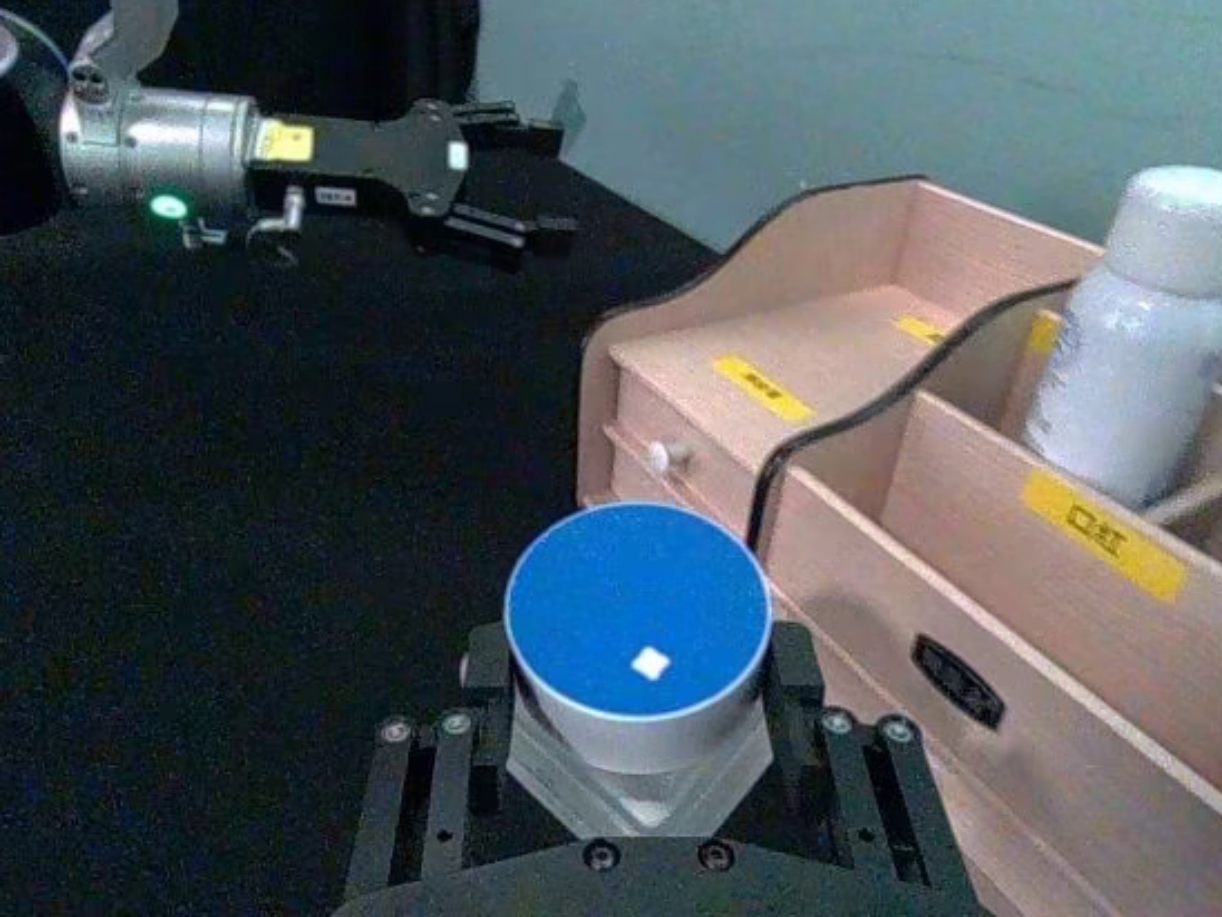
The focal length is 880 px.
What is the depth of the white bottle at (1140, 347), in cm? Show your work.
True size ≈ 9.4 cm
Endpoints: (1082, 480), (1218, 172)
Size in the image = √((1218 - 1082)² + (480 - 172)²) = 337 px
Distance from the camera = focal length · true size / size in the image = 880 · 9.4 / 337 = 24.5 cm
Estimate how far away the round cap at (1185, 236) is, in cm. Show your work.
True size ≈ 3.5 cm
Endpoints: (1167, 290), (1209, 170)
Size in the image = √((1209 - 1167)² + (290 - 170)²) = 127 px
Distance from the camera = focal length · true size / size in the image = 880 · 3.5 / 127 = 24.3 cm
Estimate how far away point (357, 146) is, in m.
0.41
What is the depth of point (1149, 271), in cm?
24.1
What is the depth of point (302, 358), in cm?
52.3
